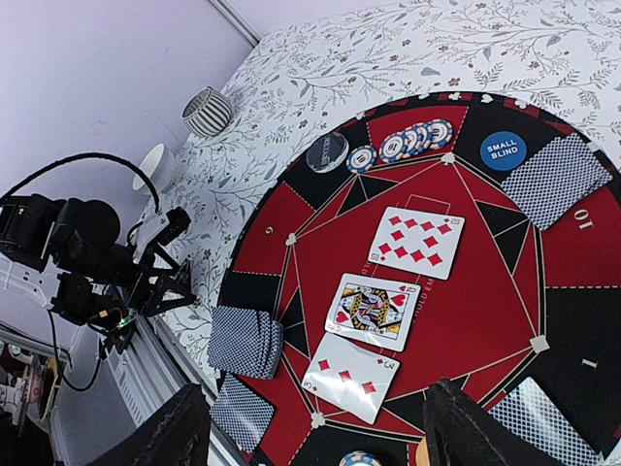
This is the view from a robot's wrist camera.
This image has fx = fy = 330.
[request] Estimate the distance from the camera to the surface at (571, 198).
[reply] about 0.222 metres
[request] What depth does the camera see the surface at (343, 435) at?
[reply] about 0.256 metres
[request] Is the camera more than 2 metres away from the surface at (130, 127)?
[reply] no
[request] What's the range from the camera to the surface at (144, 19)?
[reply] about 0.628 metres
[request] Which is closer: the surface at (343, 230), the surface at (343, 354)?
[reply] the surface at (343, 354)
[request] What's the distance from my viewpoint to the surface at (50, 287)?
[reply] about 0.440 metres
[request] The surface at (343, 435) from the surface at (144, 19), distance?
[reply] about 0.908 metres
